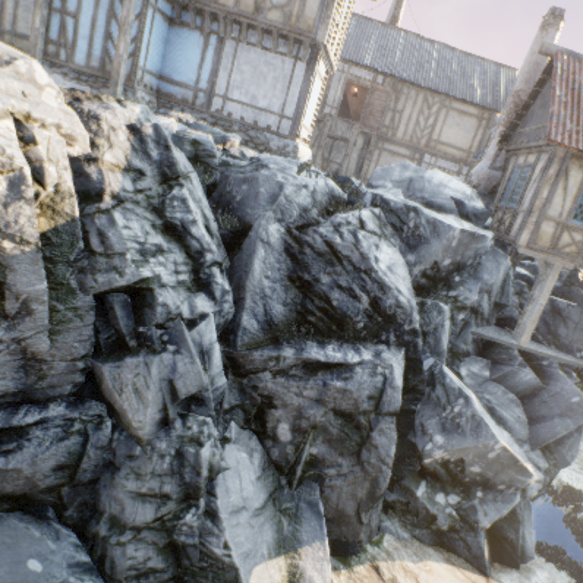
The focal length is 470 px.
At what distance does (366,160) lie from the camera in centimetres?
2539

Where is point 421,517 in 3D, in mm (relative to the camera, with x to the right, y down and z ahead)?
(3581, 6209, 12378)

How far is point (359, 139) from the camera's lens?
990 inches

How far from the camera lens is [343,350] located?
10.3m

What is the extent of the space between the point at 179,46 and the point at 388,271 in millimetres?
10785

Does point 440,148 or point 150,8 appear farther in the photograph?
point 440,148

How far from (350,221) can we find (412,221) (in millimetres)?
2287

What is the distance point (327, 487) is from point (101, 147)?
7876 mm

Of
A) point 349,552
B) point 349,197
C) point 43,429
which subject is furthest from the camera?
point 349,197

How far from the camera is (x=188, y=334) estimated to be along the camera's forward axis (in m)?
8.01

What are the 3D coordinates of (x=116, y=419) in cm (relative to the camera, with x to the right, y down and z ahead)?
(-276, 206, 764)

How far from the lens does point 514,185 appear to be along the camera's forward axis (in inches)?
614

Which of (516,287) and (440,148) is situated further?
(440,148)

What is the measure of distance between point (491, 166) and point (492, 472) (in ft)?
36.4

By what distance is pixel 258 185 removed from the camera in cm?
1013

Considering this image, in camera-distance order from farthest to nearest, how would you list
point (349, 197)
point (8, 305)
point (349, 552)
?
point (349, 197) → point (349, 552) → point (8, 305)

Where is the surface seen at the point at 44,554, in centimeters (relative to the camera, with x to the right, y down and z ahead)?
(-357, 385, 699)

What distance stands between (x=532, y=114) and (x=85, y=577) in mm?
17457

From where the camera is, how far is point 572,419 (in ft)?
46.8

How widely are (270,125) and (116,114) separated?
338 inches

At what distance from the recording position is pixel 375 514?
10987 millimetres

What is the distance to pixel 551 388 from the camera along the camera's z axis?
14.9 metres

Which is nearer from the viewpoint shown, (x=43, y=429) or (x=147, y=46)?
(x=43, y=429)
